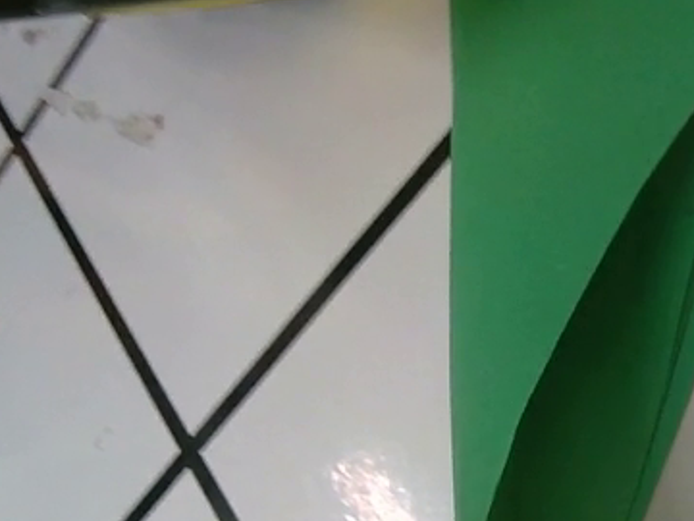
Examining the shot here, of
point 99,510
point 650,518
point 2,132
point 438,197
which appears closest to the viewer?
point 650,518

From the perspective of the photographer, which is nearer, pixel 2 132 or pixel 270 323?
pixel 270 323

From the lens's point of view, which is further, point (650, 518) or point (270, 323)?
point (270, 323)

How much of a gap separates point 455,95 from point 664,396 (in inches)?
2.32

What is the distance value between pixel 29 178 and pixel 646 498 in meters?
0.16

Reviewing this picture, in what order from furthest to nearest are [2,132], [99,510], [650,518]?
[2,132] → [99,510] → [650,518]

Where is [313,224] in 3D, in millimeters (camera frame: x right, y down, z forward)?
(-6, -6, 138)

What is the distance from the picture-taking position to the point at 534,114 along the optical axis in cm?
11.2

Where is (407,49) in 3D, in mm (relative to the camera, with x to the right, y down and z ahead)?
(11, -36, 134)

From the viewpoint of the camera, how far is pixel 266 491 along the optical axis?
13.2cm

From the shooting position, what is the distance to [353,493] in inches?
4.75

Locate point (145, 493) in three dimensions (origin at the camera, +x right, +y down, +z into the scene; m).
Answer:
(-0.039, 0.045, 0.149)

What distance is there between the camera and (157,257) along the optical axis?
16.2 centimetres

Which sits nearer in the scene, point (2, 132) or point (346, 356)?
point (346, 356)

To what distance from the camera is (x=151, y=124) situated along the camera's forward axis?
0.564ft

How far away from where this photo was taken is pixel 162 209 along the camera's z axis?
0.16 metres

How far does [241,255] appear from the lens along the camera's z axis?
0.15 meters

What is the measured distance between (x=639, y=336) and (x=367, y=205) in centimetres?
5.3

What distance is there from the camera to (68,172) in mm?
187

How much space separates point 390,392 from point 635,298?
0.04m

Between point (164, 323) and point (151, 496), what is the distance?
0.03 metres

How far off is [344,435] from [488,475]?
32 millimetres

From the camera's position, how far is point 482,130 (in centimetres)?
11.8
